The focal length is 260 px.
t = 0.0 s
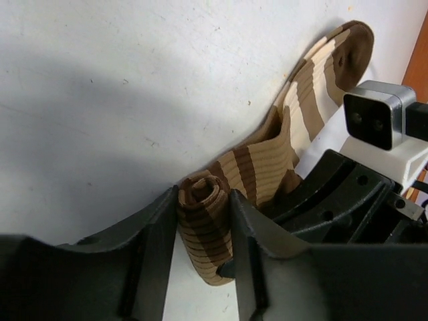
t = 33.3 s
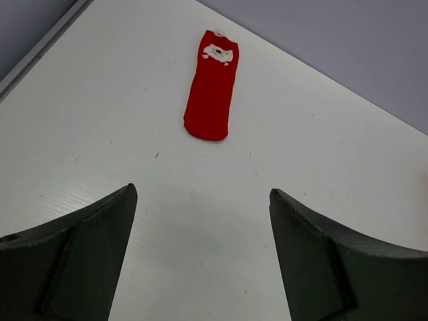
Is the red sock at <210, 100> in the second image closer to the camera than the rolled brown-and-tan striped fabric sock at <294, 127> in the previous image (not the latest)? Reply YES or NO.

NO

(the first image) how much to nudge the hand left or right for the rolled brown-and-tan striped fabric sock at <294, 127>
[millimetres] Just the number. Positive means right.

+75

